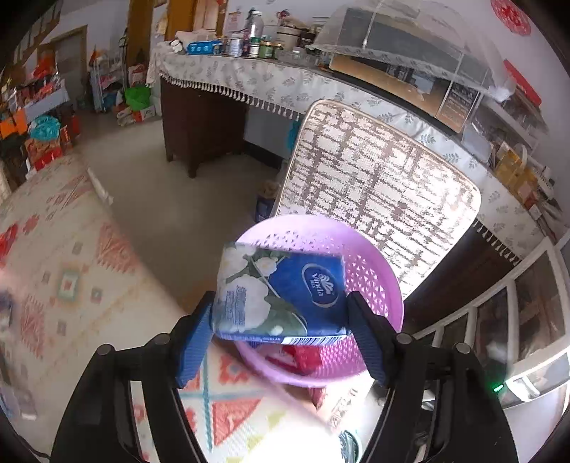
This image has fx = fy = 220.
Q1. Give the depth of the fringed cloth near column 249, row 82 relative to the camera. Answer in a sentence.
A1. The fringed cloth near column 249, row 82 is at a depth of 73.3 cm.

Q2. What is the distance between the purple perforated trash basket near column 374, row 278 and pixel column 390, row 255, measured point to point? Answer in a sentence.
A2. The vector from the purple perforated trash basket near column 374, row 278 to pixel column 390, row 255 has a length of 19.8 cm.

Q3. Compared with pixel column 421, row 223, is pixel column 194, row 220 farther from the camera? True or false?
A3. True

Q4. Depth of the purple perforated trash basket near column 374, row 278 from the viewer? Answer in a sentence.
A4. In this image, the depth of the purple perforated trash basket near column 374, row 278 is roughly 28.5 cm.

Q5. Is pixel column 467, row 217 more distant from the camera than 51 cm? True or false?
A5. False

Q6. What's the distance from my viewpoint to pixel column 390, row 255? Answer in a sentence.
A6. The camera is separated from pixel column 390, row 255 by 44.8 cm.

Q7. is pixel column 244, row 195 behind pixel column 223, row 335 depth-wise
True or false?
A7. True

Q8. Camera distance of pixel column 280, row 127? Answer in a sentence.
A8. In camera coordinates, pixel column 280, row 127 has a depth of 143.0 cm.

